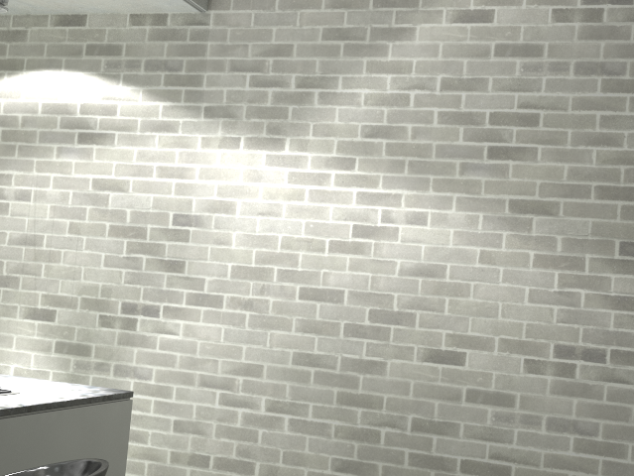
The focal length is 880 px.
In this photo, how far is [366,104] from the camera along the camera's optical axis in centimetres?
466

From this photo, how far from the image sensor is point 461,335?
14.3 ft

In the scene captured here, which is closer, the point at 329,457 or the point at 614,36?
the point at 614,36

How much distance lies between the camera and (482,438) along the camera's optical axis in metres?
4.28

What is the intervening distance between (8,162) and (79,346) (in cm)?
122

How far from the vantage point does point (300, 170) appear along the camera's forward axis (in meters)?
4.77

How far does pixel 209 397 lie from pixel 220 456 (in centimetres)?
32

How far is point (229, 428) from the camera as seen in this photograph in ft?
15.7

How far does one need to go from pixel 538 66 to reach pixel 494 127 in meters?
0.37

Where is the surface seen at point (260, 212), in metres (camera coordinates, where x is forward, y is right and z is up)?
(4.83, -0.30, 0.14)

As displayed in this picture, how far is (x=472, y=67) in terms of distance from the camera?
4.47 m

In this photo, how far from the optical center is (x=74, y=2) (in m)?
5.17

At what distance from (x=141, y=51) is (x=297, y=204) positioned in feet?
4.41

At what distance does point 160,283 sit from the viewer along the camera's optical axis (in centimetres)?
501

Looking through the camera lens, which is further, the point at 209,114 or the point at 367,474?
the point at 209,114

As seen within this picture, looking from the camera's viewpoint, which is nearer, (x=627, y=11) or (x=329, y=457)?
(x=627, y=11)

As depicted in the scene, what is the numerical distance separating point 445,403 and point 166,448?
161cm

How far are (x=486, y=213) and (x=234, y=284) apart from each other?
143 cm

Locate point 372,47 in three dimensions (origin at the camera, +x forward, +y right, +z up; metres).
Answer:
(4.68, 0.30, 1.01)

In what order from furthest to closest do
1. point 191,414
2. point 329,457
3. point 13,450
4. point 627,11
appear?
point 191,414 > point 329,457 > point 627,11 > point 13,450

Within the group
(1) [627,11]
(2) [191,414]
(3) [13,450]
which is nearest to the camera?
(3) [13,450]

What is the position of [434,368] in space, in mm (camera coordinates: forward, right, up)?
(4404, 592, -660)

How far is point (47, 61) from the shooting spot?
5.43 metres
